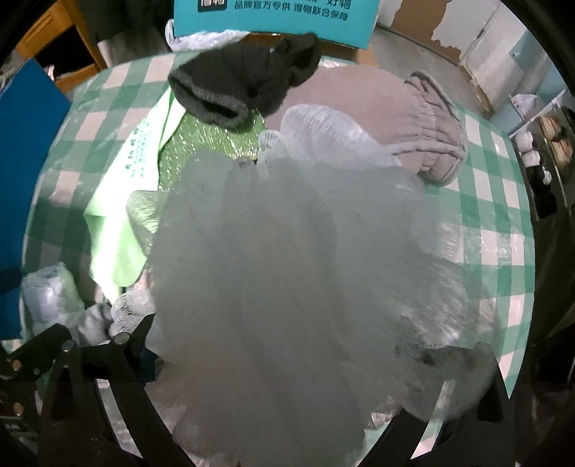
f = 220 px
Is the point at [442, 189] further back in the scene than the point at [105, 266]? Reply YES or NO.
YES.
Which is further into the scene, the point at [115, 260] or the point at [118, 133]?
The point at [118, 133].
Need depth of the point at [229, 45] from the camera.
9.0 cm.
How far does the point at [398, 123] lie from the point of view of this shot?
11.1 cm.
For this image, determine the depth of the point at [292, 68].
10.2 cm.
